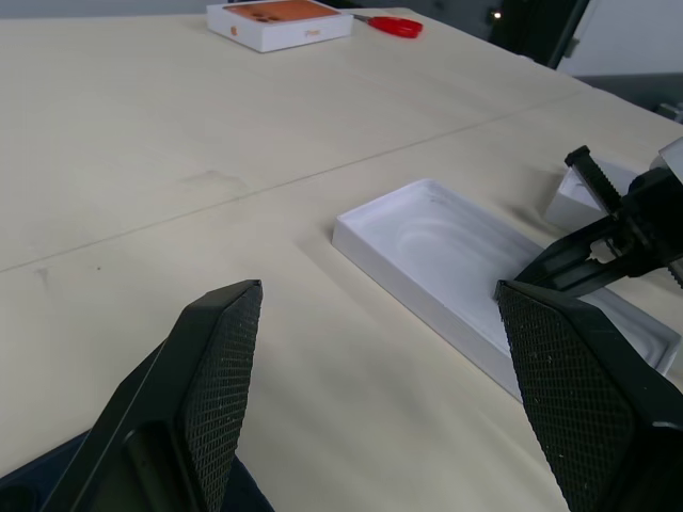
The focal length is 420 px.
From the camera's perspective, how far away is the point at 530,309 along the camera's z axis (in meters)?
0.087

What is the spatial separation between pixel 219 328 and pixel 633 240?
23.2cm

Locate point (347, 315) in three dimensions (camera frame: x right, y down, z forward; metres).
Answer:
(0.003, 0.031, 0.224)

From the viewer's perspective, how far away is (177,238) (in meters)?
0.239

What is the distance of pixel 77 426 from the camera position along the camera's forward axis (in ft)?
0.511

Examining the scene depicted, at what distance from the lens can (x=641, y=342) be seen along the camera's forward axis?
235mm

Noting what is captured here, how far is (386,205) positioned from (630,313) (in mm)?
159

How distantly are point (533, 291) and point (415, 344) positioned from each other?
132 mm

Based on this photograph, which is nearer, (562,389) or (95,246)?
(562,389)

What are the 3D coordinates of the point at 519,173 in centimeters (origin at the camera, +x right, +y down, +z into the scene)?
(15.8, -7.5, 37.1)

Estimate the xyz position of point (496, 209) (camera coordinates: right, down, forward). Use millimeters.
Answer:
(119, -37, 322)

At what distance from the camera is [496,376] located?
0.666 feet

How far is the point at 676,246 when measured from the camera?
0.665 feet

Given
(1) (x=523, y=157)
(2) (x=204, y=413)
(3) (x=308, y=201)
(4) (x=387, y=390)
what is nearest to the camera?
(2) (x=204, y=413)

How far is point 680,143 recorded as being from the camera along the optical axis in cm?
21.0

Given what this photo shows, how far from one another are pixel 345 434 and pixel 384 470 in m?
0.021

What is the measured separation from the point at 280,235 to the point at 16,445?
0.156 metres

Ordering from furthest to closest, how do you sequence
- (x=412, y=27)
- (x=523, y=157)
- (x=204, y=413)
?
1. (x=412, y=27)
2. (x=523, y=157)
3. (x=204, y=413)

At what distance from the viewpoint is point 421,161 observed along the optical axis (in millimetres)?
351

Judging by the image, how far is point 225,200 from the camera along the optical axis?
0.272 meters

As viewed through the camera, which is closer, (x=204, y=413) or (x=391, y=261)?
(x=204, y=413)

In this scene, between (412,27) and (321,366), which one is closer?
(321,366)

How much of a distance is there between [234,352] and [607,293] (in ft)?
0.810
